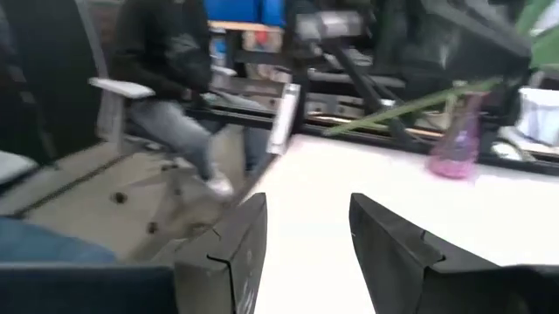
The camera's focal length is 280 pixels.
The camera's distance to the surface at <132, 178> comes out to 80 inches.
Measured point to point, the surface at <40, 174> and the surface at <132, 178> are 26 inches apart.
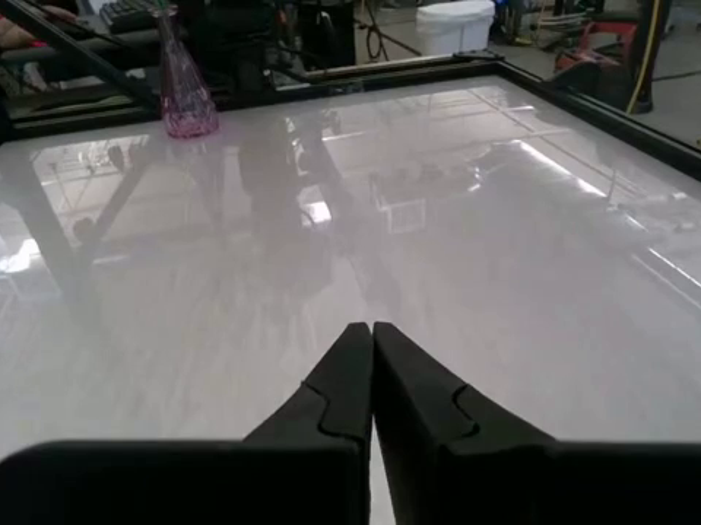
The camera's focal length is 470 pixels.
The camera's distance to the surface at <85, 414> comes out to 10 inches.
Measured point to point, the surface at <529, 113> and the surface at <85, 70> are 22 inches apart.
